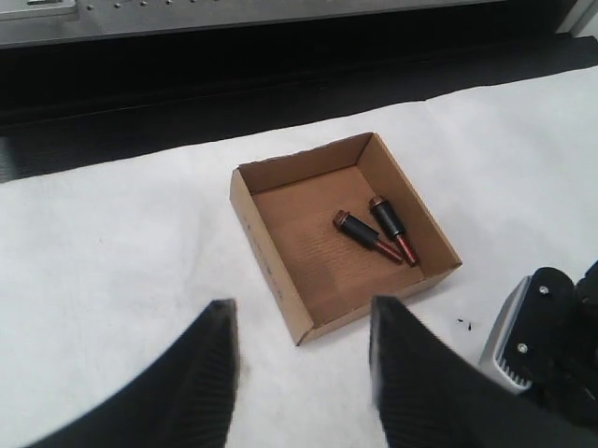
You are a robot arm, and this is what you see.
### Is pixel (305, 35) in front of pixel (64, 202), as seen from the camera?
No

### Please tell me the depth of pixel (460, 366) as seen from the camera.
Close to 3.3 inches.

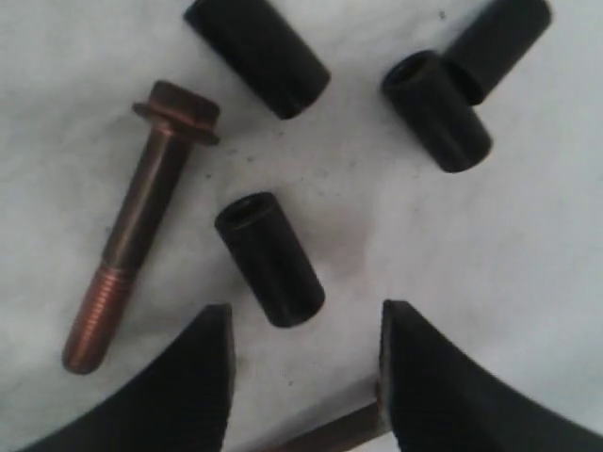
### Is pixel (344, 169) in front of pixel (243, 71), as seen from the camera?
No

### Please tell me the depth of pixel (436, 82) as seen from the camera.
Close to 4.7 inches.

